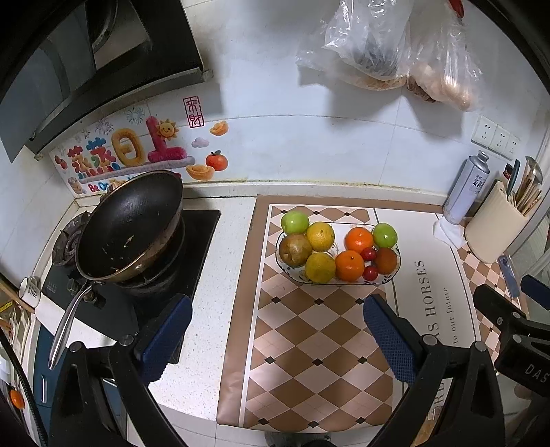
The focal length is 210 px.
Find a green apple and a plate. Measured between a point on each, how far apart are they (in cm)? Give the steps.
Green apple: pixel (295, 222), depth: about 43.7 cm
Plate: pixel (296, 273), depth: about 42.4 cm
Difference in the image plane: about 10.5 cm
Depth difference = 43.7 - 42.4 = 1.3 cm
Distance = sqrt(difference in the image plane^2 + depth difference^2) = sqrt(10.5^2 + 1.3^2) = 10.6 cm
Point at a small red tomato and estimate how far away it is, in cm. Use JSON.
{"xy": [371, 272], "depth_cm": 38.7}
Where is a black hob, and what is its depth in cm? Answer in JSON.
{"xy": [121, 311], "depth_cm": 38.0}
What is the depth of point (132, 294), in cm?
40.8
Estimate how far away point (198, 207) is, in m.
0.59
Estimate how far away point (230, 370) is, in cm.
31.6
